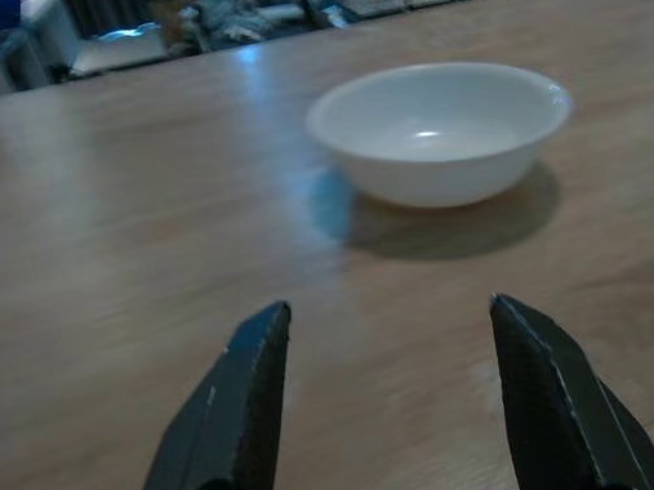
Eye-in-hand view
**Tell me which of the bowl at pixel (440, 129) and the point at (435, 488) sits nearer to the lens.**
the point at (435, 488)

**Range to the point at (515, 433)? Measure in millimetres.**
90 mm

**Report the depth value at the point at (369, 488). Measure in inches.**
6.5 in

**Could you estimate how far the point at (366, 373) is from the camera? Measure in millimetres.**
204 mm

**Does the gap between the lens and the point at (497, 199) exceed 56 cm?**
no

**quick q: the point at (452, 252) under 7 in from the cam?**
no

